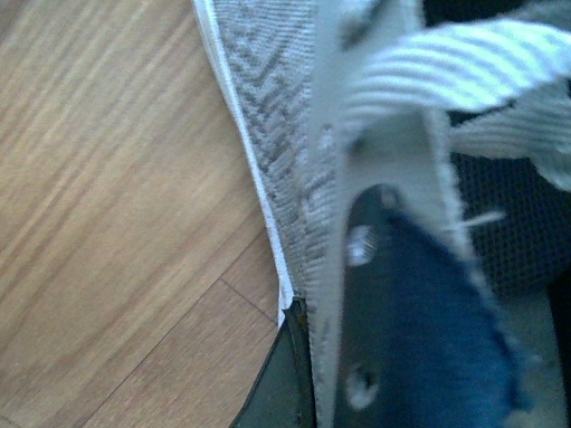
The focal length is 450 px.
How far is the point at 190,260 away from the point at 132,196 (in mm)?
31

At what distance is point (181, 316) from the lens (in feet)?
0.542

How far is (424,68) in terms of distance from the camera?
0.211 ft

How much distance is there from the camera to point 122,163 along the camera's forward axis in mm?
150

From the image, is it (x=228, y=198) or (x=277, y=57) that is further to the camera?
(x=228, y=198)

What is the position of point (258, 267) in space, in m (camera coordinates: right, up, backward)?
(-0.010, -0.019, -0.161)

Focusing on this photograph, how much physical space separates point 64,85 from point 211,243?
2.80 inches

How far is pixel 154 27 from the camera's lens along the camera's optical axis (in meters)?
0.139

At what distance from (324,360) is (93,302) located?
0.120m

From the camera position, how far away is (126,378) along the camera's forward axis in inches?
6.67

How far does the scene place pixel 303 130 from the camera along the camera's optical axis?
3.18 inches

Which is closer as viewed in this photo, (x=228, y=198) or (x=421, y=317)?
(x=421, y=317)

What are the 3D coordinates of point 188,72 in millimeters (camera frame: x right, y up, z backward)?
(-31, 46, -143)

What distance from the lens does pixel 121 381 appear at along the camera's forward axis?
0.557 ft

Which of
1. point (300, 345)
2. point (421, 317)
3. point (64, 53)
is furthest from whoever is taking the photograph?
point (64, 53)

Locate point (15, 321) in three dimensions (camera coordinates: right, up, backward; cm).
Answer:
(-10.0, -4.0, -16.1)

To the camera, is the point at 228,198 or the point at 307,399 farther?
the point at 228,198

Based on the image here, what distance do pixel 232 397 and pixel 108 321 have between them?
5.6 cm

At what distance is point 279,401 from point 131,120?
11.2 centimetres

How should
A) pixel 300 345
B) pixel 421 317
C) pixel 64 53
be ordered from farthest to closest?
pixel 64 53, pixel 300 345, pixel 421 317

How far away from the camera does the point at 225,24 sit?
0.369ft

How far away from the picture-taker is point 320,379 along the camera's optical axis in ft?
0.229

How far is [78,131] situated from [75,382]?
9.6 centimetres
